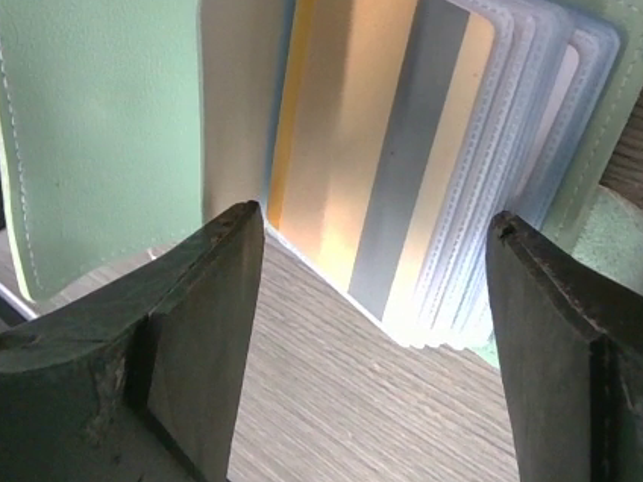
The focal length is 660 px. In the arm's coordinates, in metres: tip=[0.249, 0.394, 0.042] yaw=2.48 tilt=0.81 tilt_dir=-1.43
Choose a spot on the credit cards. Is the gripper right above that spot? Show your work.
Credit cards: at (379, 135)
Going straight down, the gripper lands at: (377, 218)
Error right in the picture ≈ 0.000 m
Error up in the picture ≈ 0.020 m
Picture right, in the arm's axes = (cos(yaw), sin(yaw)) = (cos(2.48), sin(2.48)) = (-0.789, 0.614)
Picture up, in the arm's axes = (-sin(yaw), cos(yaw)) = (-0.614, -0.789)
Move = error right * picture right + error up * picture up = 0.000 * (-0.789, 0.614) + 0.020 * (-0.614, -0.789) = (-0.012, -0.016) m
Target = tip + move = (0.249, 0.394) + (-0.012, -0.016) = (0.237, 0.378) m
Length of the move = sqrt((-0.012)^2 + (-0.016)^2) = 0.02000 m
Lined up (within 0.02 m)? 0.02000 >= 0.02, so no
